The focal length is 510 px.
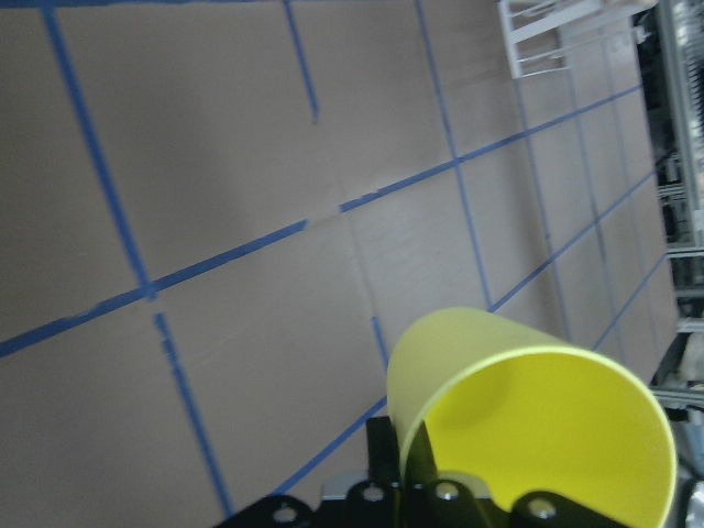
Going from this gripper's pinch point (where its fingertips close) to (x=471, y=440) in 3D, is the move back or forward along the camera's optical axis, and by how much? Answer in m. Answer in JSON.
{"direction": "forward", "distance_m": 0.037}

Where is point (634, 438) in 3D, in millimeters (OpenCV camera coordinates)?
(82, 51, 149)

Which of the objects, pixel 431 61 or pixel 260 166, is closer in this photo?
pixel 260 166

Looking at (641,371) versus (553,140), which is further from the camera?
(641,371)

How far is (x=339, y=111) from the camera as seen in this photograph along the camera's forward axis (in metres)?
0.60

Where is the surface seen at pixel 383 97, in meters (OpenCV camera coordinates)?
(0.036, -0.217, 0.656)

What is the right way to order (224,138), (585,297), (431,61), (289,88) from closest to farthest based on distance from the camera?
(224,138) → (289,88) → (431,61) → (585,297)

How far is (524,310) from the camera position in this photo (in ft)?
2.89

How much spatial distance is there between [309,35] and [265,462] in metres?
0.46

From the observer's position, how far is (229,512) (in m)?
0.47

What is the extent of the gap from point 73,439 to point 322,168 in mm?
355

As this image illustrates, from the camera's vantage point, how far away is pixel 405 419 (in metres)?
0.14

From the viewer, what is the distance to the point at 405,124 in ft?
2.24

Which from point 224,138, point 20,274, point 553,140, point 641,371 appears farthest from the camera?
point 641,371

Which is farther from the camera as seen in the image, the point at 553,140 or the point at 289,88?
the point at 553,140

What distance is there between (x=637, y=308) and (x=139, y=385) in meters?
1.24

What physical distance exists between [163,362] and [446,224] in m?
0.44

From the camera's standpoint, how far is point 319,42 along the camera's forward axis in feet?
1.92

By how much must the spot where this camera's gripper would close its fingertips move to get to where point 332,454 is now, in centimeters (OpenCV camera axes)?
(-3.7, 15.0, 40.0)

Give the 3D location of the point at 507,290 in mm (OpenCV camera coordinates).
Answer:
(253, 41, 848)

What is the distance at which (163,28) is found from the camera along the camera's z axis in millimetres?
453

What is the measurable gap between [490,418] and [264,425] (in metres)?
0.35

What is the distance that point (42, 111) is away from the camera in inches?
15.04

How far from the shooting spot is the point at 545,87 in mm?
981

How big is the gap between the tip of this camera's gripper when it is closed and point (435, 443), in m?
0.02

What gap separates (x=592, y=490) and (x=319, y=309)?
414mm

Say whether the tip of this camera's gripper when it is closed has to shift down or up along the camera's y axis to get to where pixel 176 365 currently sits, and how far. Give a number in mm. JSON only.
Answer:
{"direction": "down", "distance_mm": 29}
